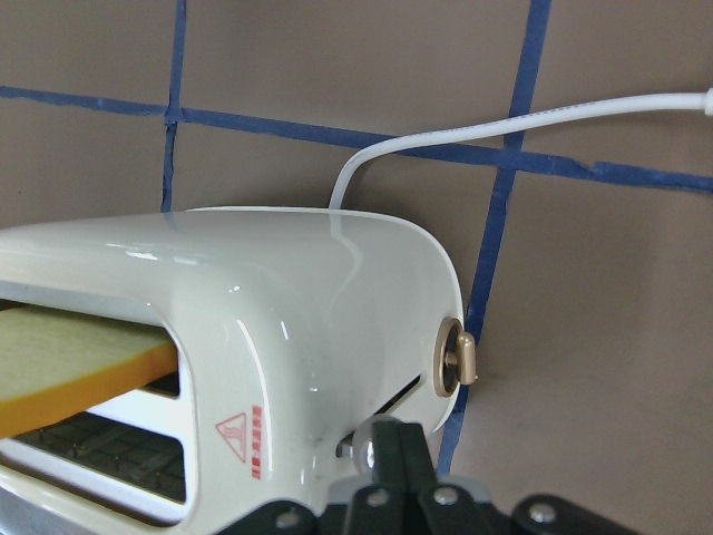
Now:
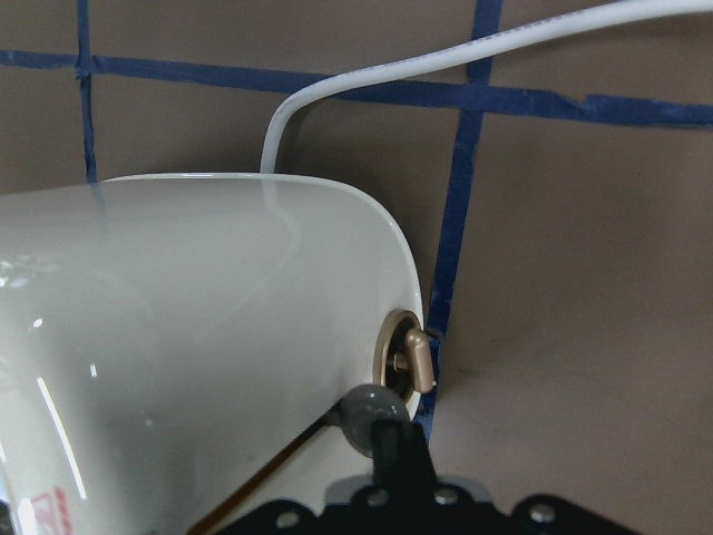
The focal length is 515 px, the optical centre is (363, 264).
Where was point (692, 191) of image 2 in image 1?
[673, 234]
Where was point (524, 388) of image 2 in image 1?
[542, 388]
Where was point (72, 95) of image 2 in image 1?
[157, 138]
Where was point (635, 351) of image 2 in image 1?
[631, 357]
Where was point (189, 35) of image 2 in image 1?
[273, 97]
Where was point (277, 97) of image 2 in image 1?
[348, 150]
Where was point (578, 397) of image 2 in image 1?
[586, 395]
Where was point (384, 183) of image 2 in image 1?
[433, 221]
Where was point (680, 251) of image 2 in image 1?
[664, 279]
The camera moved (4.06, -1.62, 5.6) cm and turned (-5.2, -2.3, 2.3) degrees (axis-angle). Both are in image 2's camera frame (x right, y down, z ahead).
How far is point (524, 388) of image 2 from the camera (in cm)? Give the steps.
Match in image 1: (542, 388)
Lens distortion: small
Without the rotation = (542, 388) rotated by (5.2, 2.3, -2.3) degrees = (566, 333)
Shift in y = 333 − 388 = -55 px
Pixels from centre = 333 − 264 = 69 px
Depth = (focal length × move down − pixels from centre × move ahead) / shift = (515 × (-1.62) − 69 × 5.6) / (-55) = (-834.3 − 386.4) / (-55) = -1220.7 / (-55) = 22.2 cm
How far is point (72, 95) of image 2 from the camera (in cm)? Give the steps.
Match in image 1: (157, 138)
Lens distortion: small
Without the rotation = (157, 138) rotated by (5.2, 2.3, -2.3) degrees = (170, 98)
Shift in x = 170 − 72 = 98 px
Pixels from centre = 170 − 363 = -193 px
Depth = (focal length × move right − pixels from centre × move ahead) / shift = (515 × 4.06 − (-193) × 5.6) / 98 = (2090.9 − (-1080.8)) / 98 = 3171.7 / 98 = 32.4 cm
